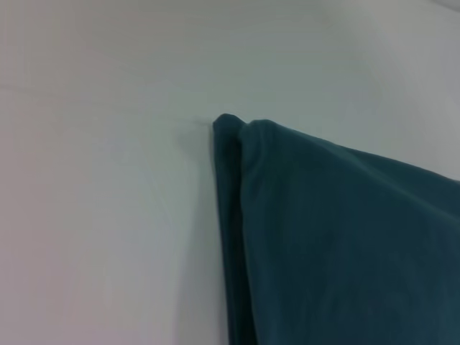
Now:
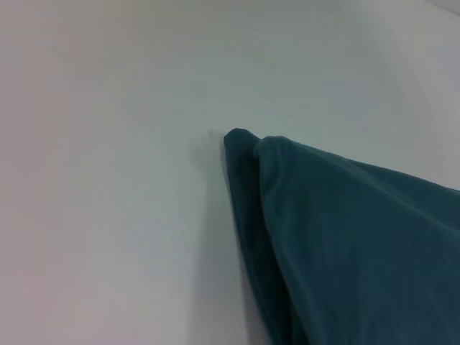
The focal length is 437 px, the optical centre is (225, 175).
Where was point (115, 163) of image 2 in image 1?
[51, 215]
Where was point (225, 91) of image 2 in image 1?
[188, 112]
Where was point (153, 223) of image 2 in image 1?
[96, 288]
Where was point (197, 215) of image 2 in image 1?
[152, 271]
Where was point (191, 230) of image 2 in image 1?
[144, 292]
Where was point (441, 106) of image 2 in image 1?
[430, 107]
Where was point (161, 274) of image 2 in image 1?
out of view
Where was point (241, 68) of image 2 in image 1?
[207, 83]
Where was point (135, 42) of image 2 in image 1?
[83, 62]
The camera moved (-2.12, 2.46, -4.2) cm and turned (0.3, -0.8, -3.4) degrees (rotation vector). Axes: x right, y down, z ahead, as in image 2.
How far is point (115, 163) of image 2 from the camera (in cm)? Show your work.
Same point in image 1: (51, 215)
Lens distortion: small
With the camera's turn undone = (51, 215) rotated by (-0.3, 0.8, 3.4) degrees = (56, 207)
Shift in x = 56 - 115 = -59 px
Pixels from centre = 56 - 225 = -169 px
Depth = (focal length * move right - pixels from centre * move ahead) / shift = (437 * (-2.12) - (-169) * (-4.2)) / (-59) = (-926.44 - 709.8) / (-59) = -1636.24 / (-59) = 27.7 cm
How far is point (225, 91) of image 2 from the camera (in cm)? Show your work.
Same point in image 1: (188, 112)
Lens distortion: small
With the camera's turn undone = (188, 112) rotated by (-0.3, 0.8, 3.4) degrees = (198, 112)
Shift in x = 198 - 225 = -27 px
Pixels from centre = 198 - 225 = -27 px
Depth = (focal length * move right - pixels from centre * move ahead) / shift = (437 * (-2.12) - (-27) * (-4.2)) / (-27) = (-926.44 - 113.4) / (-27) = -1039.84 / (-27) = 38.5 cm
